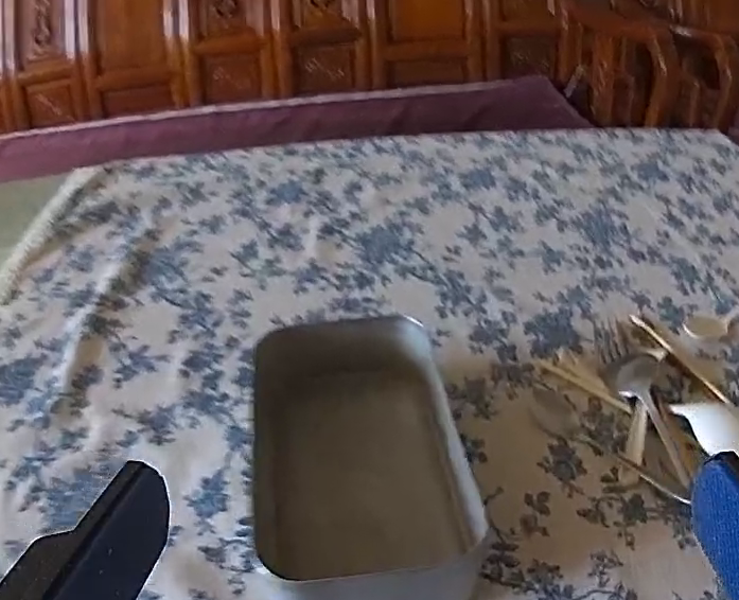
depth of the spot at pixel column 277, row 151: 885 mm
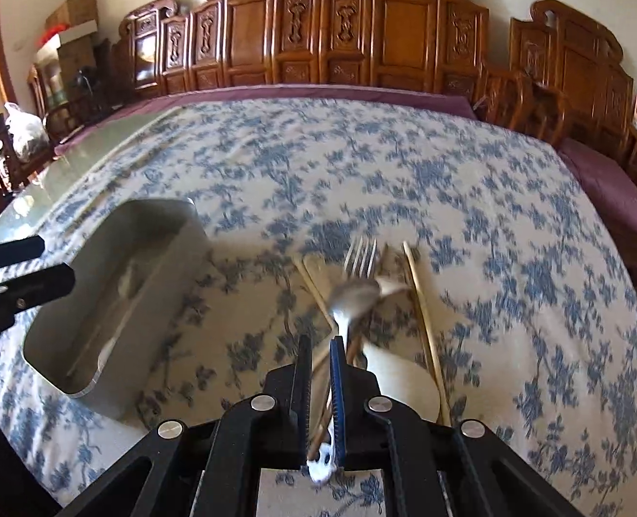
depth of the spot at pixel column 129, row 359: 178 mm
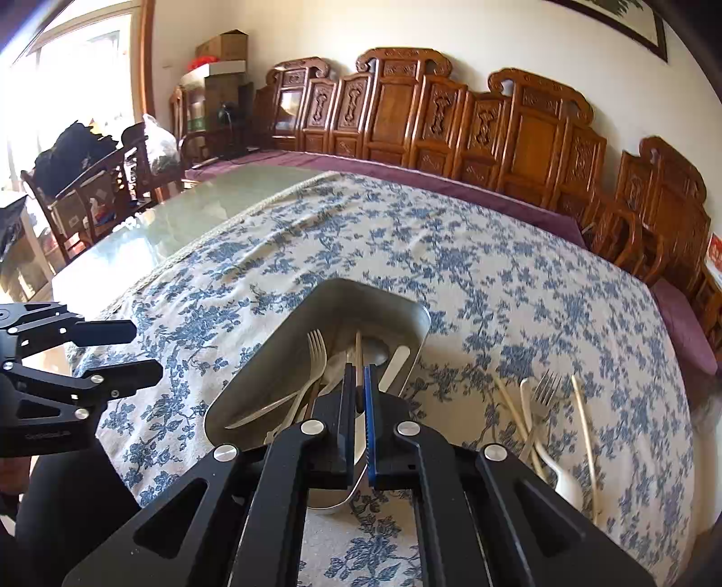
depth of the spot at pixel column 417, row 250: 443 mm
